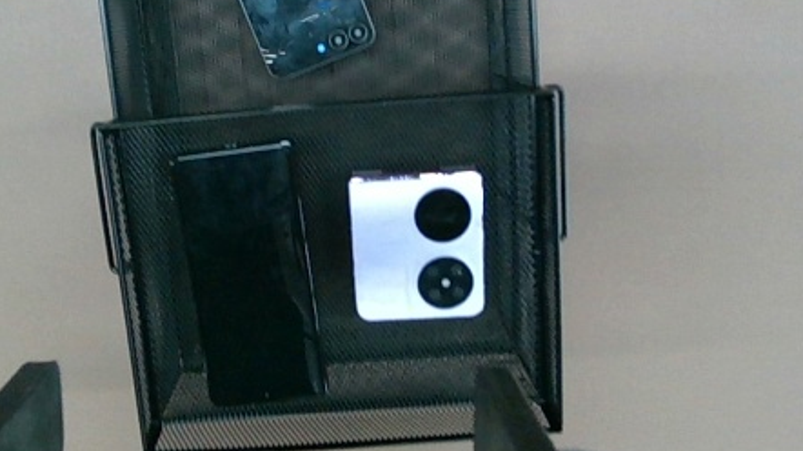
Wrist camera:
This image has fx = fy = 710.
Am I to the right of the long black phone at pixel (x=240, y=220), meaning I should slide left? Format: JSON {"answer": true}
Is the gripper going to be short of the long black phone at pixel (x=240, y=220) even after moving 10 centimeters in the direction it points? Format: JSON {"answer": true}
